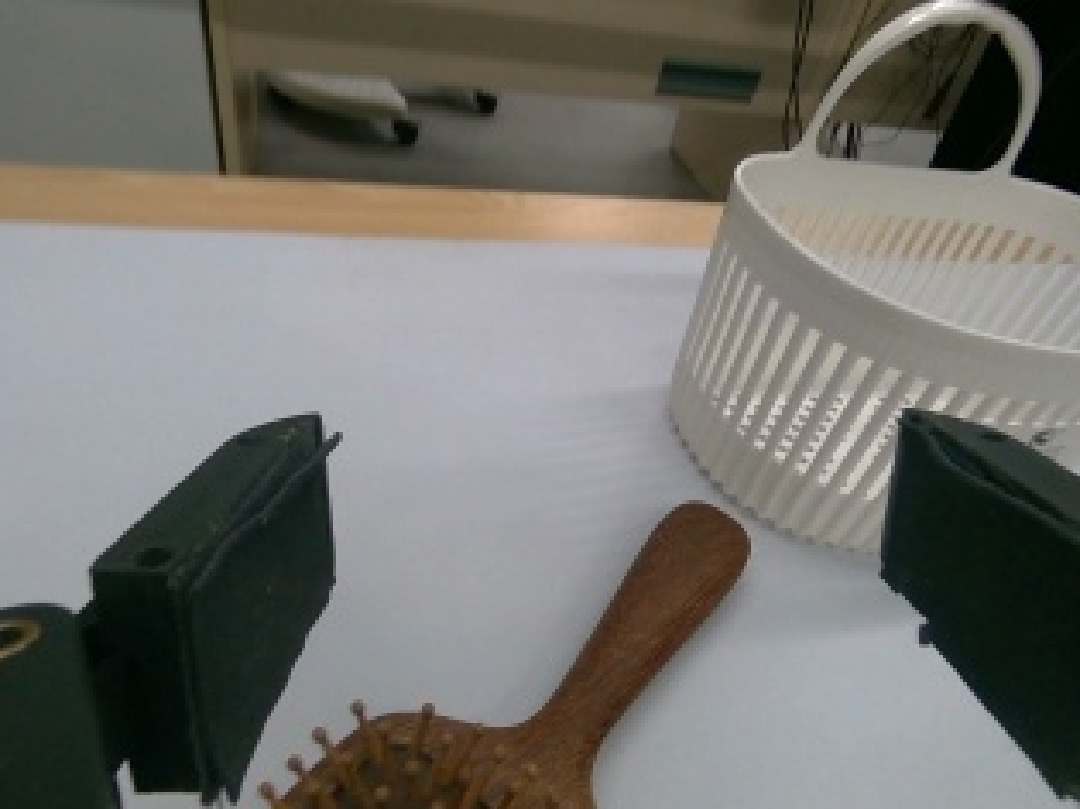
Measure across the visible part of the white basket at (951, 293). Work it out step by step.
Real span ~ 17.4 cm
Opposite edges: (689, 443), (1056, 189)
Span in the image = sqrt((1056 - 689)**2 + (443 - 189)**2) = 446 px
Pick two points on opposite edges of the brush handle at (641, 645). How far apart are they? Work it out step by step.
Real span ~ 2.1 cm
Opposite edges: (602, 618), (664, 661)
Span in the image = sqrt((664 - 602)**2 + (661 - 618)**2) = 75 px
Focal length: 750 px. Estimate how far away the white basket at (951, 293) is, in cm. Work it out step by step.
Depth = focal length * real span / span in the image = 750 * 17.4 / 446 = 29.3 cm
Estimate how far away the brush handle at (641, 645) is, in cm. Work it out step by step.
Depth = focal length * real span / span in the image = 750 * 2.1 / 75 = 21.0 cm
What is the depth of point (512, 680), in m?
0.209
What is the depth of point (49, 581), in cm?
20.6
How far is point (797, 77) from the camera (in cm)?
148.1
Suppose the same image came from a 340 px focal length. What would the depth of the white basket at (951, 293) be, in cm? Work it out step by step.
Depth = focal length * real span / span in the image = 340 * 17.4 / 446 = 13.3 cm
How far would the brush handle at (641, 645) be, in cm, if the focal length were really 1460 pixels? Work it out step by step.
Depth = focal length * real span / span in the image = 1460 * 2.1 / 75 = 40.9 cm
